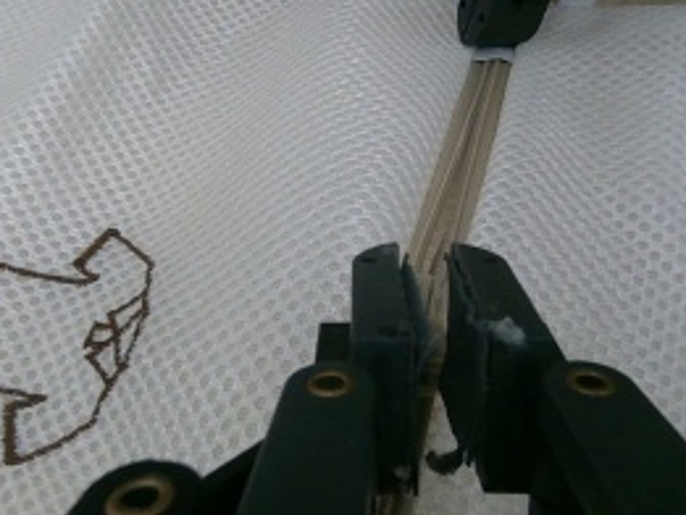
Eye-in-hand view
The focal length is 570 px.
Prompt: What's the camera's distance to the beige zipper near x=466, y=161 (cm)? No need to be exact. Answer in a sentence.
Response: The beige zipper near x=466, y=161 is at a depth of 17 cm.

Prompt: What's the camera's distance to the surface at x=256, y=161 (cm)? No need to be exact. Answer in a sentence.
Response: The surface at x=256, y=161 is at a depth of 18 cm.

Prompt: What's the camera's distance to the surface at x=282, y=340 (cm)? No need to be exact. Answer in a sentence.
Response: The surface at x=282, y=340 is at a depth of 15 cm.

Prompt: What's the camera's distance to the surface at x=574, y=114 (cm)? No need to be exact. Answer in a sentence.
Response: The surface at x=574, y=114 is at a depth of 17 cm.

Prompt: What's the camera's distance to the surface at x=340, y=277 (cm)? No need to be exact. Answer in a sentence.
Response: The surface at x=340, y=277 is at a depth of 16 cm.

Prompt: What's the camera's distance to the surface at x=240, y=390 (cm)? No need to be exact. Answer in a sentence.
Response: The surface at x=240, y=390 is at a depth of 14 cm.

